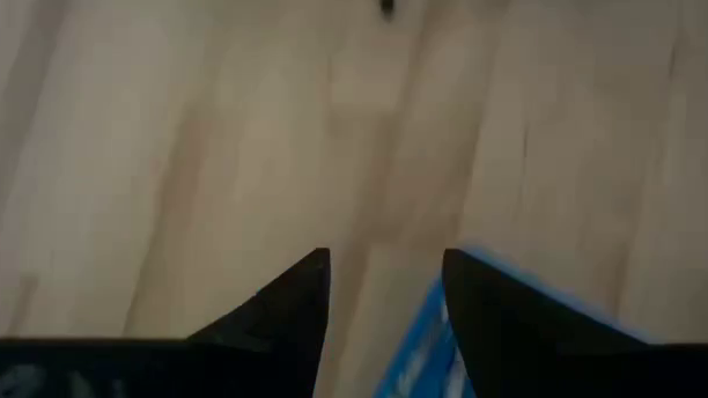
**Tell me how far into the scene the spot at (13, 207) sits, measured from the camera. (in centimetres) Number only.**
25.5

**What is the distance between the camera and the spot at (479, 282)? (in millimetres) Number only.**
82

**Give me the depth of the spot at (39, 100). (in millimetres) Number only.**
261

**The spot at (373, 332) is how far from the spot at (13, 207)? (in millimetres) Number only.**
257

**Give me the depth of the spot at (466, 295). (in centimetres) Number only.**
8.8

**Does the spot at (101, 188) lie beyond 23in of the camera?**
nope

